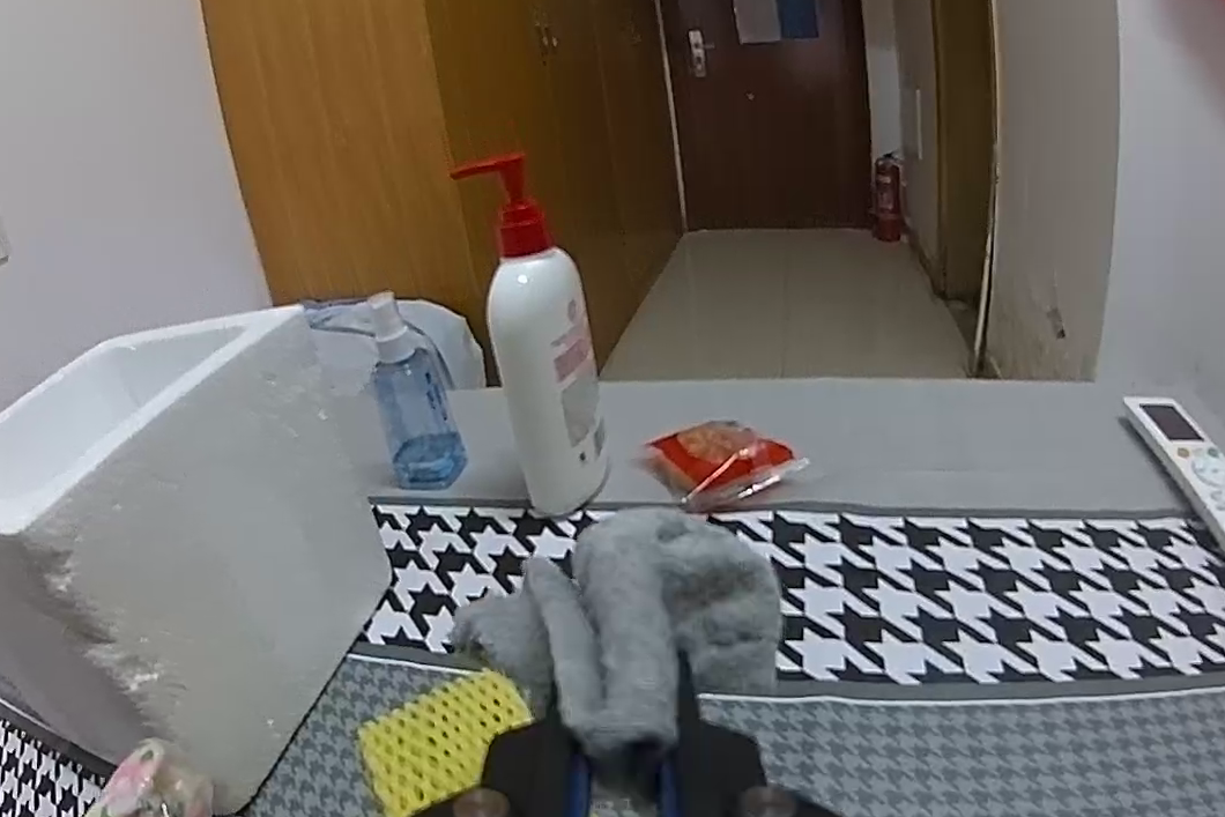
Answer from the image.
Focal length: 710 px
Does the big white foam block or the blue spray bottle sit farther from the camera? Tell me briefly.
the blue spray bottle
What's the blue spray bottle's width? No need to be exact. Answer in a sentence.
I'd put it at 45 millimeters.
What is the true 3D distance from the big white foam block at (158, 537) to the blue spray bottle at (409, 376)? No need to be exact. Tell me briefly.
223 millimeters or so.
